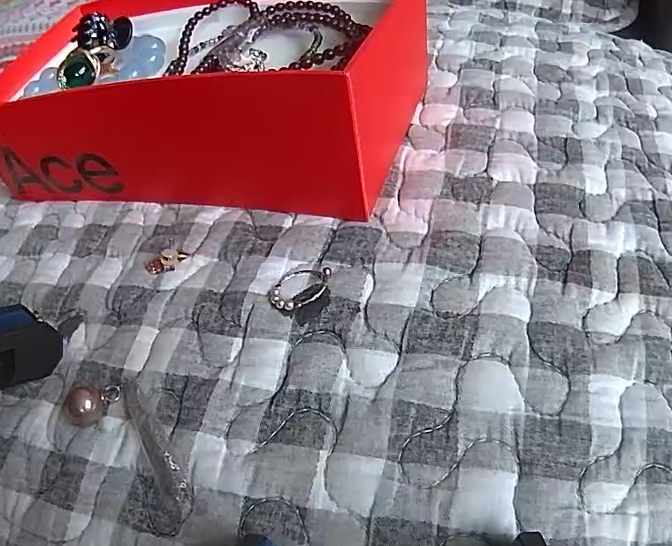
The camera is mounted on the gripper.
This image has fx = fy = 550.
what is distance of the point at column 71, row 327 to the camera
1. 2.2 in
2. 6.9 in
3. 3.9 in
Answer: 2
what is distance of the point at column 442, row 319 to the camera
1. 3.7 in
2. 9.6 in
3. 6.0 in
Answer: 3
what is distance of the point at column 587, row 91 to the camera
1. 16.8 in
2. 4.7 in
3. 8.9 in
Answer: 3
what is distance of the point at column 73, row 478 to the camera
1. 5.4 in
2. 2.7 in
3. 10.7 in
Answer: 1
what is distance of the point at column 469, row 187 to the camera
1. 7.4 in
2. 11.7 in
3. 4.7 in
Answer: 1
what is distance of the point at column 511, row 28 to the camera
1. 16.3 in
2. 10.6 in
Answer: 2
